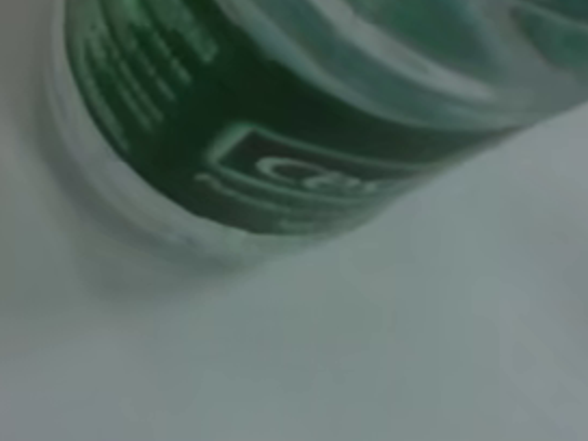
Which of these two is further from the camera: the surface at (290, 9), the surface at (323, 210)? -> The surface at (323, 210).
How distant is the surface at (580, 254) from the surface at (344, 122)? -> 106mm.
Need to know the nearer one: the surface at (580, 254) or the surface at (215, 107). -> The surface at (215, 107).
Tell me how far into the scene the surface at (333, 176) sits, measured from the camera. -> 153mm.
